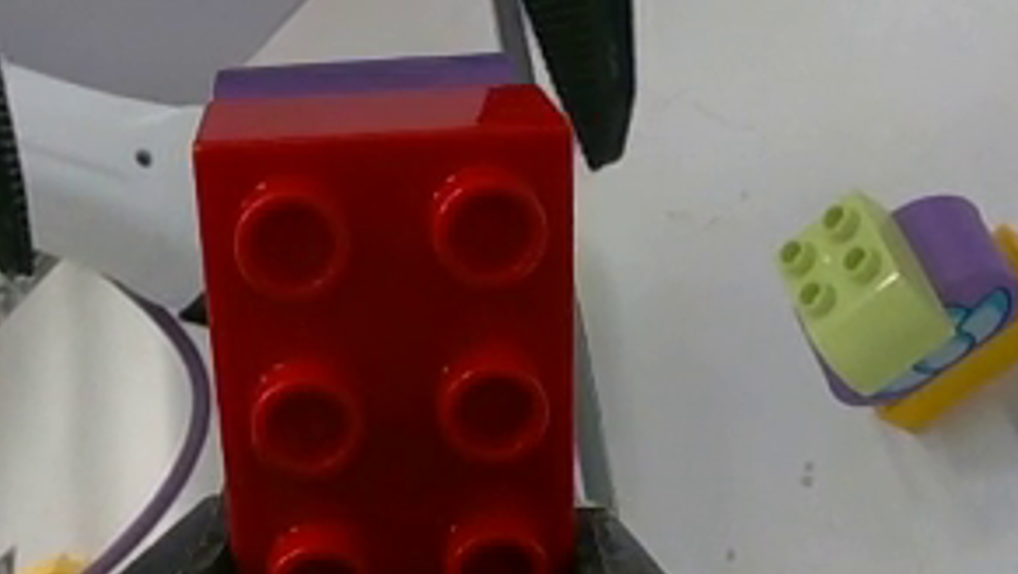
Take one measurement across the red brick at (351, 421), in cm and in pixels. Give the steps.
Physical span ≈ 3.1 cm
Edge pixels: (221, 428), (574, 410)
Apparent span = √((574 - 221)² + (428 - 410)²) = 353 px
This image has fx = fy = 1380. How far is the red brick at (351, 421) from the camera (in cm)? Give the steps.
Distance from the camera = focal length × physical span / apparent span = 1380 × 3.1 / 353 = 12.1 cm
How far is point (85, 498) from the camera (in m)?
0.87
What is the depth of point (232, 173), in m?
0.11
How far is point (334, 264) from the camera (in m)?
0.11
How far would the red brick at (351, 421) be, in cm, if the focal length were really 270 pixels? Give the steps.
Distance from the camera = focal length × physical span / apparent span = 270 × 3.1 / 353 = 2.4 cm
